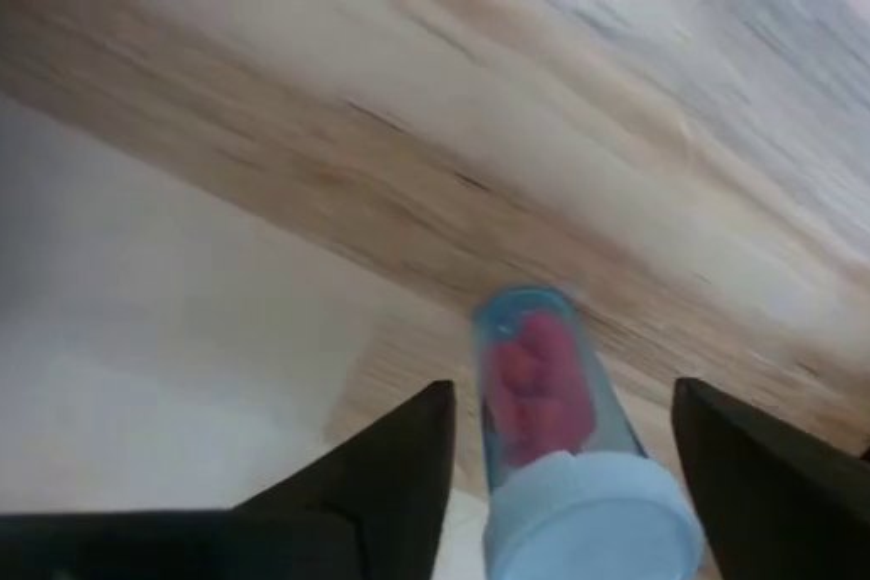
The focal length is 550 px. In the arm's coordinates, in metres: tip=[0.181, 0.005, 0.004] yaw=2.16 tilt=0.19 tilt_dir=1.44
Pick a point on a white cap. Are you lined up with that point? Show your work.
White cap: pixel (593, 540)
Spot straight below the gripper: (564, 405)
Offset right in the picture ≈ -0.006 m (measured parallel to the ground, though from here the point appears right of the landing spot)
Offset up in the picture ≈ 0.010 m (measured parallel to the ground, though from here the point appears below the landing spot)
Picture right, in the arm's axes = (cos(yaw), sin(yaw)) = (cos(2.16), sin(2.16)) = (-0.556, 0.831)
Picture up, in the arm's axes = (-sin(yaw), cos(yaw)) = (-0.831, -0.556)
Move = offset right × picture right + offset up × picture up = -0.006 × (-0.556, 0.831) + 0.010 × (-0.831, -0.556) = (-0.005, -0.011) m
Target = tip + move = (0.181, 0.005) + (-0.005, -0.011) = (0.176, -0.006) m
Distance to move = √((-0.005)² + (-0.011)²) = 0.012 m
Lined up (within 0.02 m)? 0.012 < 0.02, so yes
